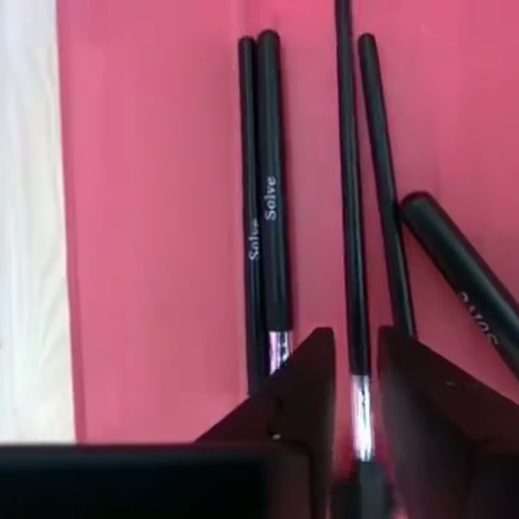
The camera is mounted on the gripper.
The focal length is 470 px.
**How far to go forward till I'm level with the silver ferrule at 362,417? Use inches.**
0.3 in or so.

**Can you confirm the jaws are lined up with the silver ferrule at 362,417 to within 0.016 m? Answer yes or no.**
no

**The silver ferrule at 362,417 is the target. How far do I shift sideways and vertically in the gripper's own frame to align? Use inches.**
Move 0.1 in to the right and 1.0 in down.

